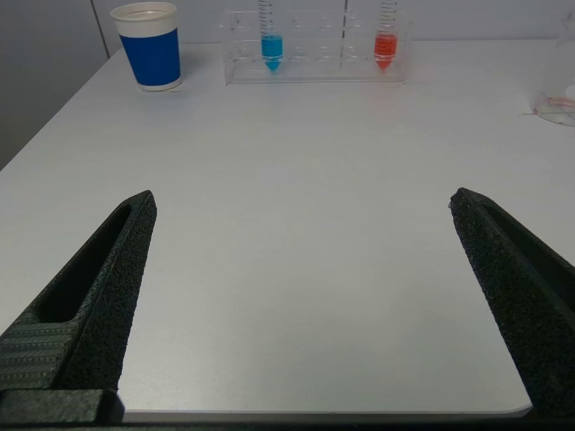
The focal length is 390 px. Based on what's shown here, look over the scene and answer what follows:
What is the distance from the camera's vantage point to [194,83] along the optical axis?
0.52 metres

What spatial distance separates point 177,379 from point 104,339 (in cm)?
15.5

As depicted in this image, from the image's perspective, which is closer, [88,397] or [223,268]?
[88,397]

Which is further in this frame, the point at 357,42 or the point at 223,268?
the point at 357,42

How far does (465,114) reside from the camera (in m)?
0.45

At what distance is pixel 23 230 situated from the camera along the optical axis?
311 millimetres

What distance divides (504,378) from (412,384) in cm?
5.2

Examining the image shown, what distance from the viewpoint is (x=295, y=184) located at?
1.152ft

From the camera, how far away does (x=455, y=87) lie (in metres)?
0.51

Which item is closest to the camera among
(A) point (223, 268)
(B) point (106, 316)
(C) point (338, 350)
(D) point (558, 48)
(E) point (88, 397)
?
(E) point (88, 397)

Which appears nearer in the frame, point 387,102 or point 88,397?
point 88,397

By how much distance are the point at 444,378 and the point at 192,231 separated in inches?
7.94

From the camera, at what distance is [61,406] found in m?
0.06

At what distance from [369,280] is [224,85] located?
0.36 metres

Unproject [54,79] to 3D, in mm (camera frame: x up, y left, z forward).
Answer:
(259, 443, 716)

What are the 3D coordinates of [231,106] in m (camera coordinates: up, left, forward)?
(0.132, 0.068, 0.468)

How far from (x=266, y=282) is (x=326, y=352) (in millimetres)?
65

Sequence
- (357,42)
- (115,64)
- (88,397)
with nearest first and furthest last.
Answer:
(88,397), (357,42), (115,64)

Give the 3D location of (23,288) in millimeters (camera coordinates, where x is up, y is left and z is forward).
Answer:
(-52, 188, 268)

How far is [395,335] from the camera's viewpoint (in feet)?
0.78

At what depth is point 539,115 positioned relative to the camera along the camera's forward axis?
443mm

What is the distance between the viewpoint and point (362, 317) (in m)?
0.25

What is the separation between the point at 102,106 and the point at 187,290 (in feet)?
1.07
